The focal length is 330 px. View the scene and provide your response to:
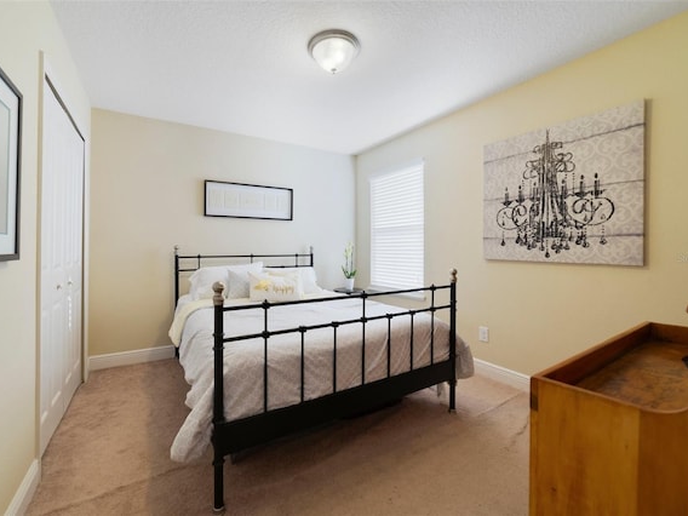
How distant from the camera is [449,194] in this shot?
3.30 m

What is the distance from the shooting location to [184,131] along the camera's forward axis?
11.2 feet

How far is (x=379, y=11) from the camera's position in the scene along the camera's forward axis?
1.87 m

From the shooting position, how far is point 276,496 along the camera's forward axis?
1.55 meters

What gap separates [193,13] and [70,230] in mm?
1726

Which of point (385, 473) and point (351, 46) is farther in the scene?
point (351, 46)

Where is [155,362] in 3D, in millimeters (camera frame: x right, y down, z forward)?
(-1902, 1054, 3248)

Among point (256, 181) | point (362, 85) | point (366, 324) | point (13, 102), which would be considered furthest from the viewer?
point (256, 181)

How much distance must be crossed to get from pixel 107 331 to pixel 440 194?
3548 millimetres

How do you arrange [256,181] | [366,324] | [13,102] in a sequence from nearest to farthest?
[13,102]
[366,324]
[256,181]

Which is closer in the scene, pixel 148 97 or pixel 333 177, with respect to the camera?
pixel 148 97

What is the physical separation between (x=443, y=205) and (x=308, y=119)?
5.36 ft

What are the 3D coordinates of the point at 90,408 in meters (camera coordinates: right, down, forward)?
(-1.84, 1.09, 2.32)

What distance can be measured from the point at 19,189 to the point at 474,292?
3183mm

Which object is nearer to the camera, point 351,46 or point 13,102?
point 13,102

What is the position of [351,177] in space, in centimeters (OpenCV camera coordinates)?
(10, -114, 467)

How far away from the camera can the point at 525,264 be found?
270 centimetres

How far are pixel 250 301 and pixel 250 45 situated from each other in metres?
1.96

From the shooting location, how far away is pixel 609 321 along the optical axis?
224 centimetres

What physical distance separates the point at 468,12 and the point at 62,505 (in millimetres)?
3247

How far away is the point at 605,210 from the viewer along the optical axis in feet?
7.31

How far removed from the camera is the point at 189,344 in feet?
6.79

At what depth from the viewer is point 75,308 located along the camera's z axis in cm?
249
